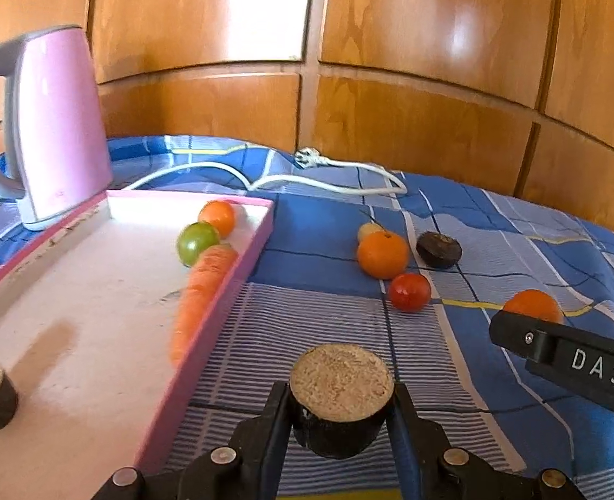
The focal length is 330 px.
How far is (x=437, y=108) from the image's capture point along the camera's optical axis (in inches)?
18.15

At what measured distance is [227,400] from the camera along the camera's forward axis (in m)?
0.143

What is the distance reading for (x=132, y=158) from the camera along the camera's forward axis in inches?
18.98

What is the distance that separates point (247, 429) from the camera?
0.273ft

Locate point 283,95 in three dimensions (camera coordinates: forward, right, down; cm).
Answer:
(46.7, -3.9, -23.6)

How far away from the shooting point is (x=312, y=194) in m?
0.351

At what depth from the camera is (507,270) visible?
28.0cm

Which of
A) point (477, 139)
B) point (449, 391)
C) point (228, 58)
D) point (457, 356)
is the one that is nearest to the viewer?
point (449, 391)

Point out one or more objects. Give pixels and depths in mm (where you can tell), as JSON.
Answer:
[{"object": "pink tray", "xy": [191, 366], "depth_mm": 137}, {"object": "pink kettle", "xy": [43, 122]}, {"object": "green fruit", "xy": [197, 244], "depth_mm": 226}, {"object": "small orange fruit", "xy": [219, 217], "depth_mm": 267}, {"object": "carrot", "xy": [200, 290], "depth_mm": 173}]

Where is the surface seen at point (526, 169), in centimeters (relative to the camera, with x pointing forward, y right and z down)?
(49.0, 38.1, -16.0)

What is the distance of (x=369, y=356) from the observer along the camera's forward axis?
10.7 cm

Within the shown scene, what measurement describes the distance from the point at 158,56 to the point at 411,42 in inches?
15.06

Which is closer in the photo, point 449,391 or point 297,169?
point 449,391

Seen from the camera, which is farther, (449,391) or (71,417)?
(449,391)

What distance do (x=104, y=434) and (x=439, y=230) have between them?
1.115 feet

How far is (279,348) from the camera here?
0.178 meters

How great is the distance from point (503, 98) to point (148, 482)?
605mm

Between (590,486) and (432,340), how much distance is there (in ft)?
0.441
